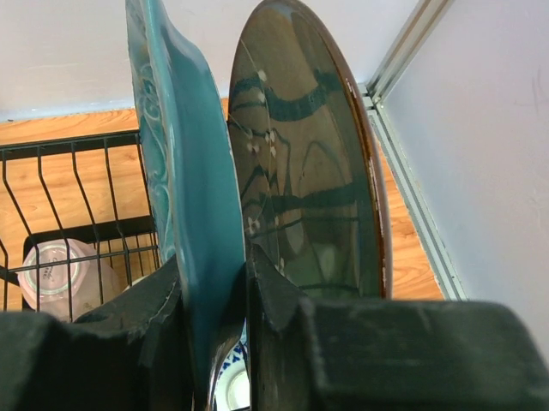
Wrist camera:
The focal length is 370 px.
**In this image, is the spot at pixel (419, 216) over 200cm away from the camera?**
No

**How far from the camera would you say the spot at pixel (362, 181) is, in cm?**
It's 11.8cm away.

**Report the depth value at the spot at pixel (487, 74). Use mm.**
About 496mm.

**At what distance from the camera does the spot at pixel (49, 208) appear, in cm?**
The depth is 47.4cm.

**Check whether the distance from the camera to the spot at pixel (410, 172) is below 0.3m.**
No

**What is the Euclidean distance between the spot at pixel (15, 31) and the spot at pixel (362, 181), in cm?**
Around 48.6cm.

